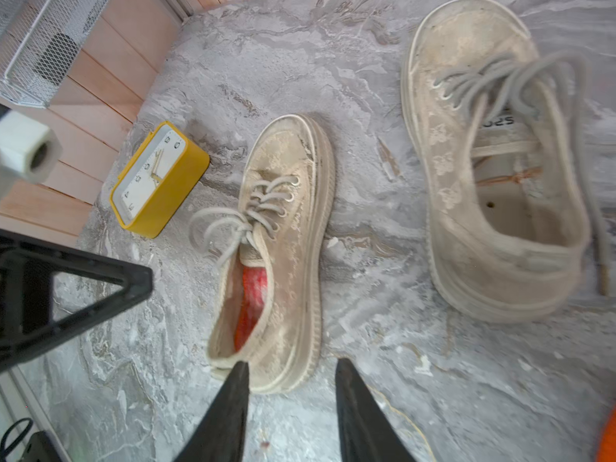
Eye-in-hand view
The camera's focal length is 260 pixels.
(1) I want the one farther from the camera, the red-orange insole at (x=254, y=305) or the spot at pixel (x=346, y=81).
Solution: spot at pixel (x=346, y=81)
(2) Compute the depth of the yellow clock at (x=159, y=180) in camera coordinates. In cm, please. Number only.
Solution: 35.4
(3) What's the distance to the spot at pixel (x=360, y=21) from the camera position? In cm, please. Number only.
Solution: 33.6
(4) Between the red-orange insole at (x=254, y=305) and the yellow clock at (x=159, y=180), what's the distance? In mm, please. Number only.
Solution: 252
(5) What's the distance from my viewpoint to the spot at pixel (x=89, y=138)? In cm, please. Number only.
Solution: 47.0
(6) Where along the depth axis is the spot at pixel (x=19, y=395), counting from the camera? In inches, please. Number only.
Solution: 15.2
